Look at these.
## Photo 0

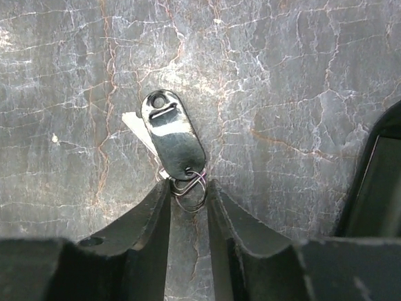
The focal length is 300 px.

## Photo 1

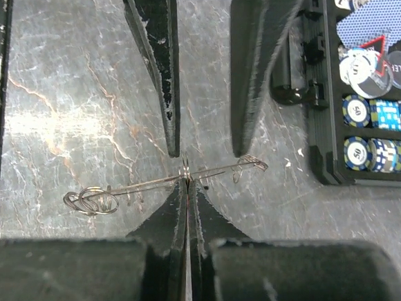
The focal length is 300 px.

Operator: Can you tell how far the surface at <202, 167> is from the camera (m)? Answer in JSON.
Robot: {"value_m": 0.355}
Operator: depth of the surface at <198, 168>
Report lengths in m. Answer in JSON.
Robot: {"value_m": 0.353}
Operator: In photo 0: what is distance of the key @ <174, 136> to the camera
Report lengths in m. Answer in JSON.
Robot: {"value_m": 0.150}
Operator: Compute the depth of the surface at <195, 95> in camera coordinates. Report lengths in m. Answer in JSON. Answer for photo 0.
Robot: {"value_m": 0.154}
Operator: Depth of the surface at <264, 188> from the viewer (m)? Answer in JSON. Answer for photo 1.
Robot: {"value_m": 0.372}
